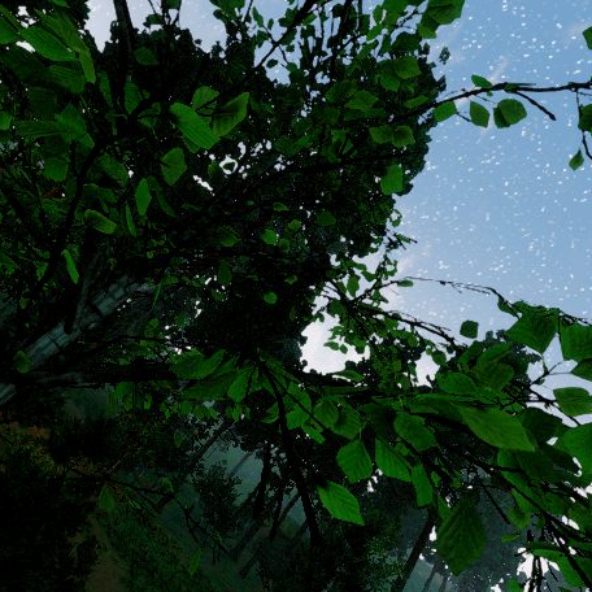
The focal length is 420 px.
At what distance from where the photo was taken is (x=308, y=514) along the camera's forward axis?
4.28ft

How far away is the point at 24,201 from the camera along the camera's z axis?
6.10 meters

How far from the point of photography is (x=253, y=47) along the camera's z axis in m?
8.03

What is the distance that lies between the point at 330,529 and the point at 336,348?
1862 inches

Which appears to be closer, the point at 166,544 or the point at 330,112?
the point at 330,112

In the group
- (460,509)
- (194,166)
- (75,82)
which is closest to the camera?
(460,509)

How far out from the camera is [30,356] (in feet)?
14.0

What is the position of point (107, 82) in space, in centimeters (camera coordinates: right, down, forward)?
(-119, -134, 250)

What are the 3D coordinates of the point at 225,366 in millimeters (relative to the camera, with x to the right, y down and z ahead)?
(-511, 502, 2896)

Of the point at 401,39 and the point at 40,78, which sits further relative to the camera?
the point at 401,39

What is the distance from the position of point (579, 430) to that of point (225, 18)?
8.09 m

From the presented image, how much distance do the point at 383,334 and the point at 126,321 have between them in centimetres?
3296

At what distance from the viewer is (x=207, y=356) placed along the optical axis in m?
35.9

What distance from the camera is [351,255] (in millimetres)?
44394

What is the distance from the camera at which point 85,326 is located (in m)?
4.59

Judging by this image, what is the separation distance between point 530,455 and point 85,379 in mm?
4189

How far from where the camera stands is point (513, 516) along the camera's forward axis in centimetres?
396

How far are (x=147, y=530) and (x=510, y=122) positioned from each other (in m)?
32.0

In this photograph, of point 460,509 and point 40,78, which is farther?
point 40,78

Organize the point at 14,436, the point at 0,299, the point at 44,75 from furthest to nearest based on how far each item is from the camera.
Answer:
1. the point at 0,299
2. the point at 14,436
3. the point at 44,75

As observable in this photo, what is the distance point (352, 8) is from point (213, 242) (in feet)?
13.3

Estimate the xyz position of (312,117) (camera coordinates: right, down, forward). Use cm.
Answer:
(14, -178, 420)

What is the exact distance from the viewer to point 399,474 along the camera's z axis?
75.4 inches
